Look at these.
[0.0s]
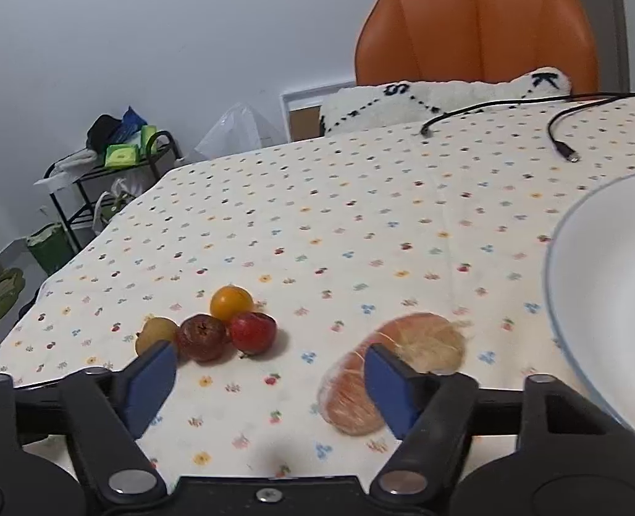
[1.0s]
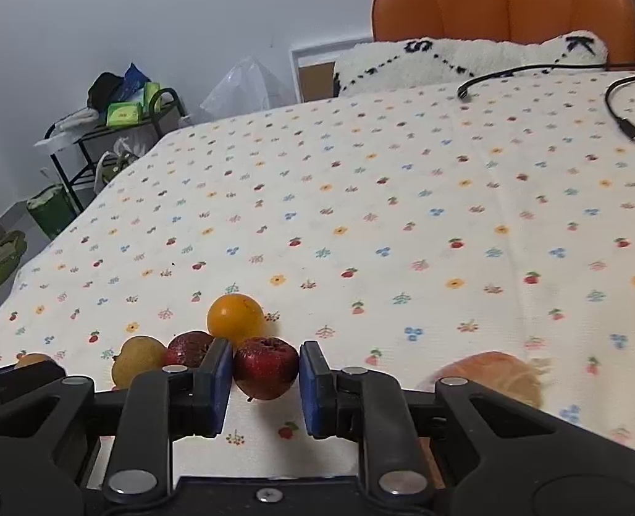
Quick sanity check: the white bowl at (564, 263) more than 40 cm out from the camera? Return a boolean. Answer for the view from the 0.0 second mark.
False
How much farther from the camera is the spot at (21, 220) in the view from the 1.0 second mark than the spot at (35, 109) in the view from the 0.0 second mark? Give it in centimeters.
41.3 cm.
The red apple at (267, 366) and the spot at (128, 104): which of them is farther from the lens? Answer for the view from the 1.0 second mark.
The spot at (128, 104).
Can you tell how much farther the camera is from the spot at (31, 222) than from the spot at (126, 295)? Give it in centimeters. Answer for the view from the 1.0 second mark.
~198.2 cm.
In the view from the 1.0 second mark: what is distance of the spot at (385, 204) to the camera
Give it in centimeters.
~26.9 cm.
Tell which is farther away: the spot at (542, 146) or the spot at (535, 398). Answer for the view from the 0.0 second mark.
The spot at (542, 146).
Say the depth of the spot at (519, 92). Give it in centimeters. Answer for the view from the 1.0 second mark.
~35.5 cm.
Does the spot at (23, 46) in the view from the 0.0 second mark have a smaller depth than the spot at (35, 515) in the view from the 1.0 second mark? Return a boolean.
False
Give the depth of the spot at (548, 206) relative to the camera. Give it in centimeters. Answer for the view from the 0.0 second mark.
~28.8 cm.
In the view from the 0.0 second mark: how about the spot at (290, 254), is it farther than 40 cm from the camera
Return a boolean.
False
